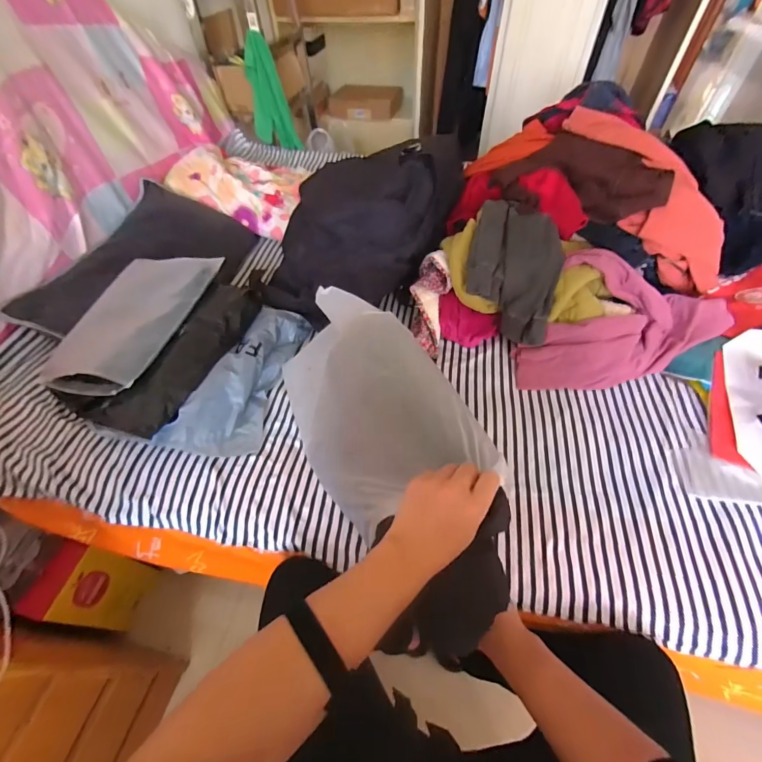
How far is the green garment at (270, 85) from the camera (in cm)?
144.1
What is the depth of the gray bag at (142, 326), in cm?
84.0
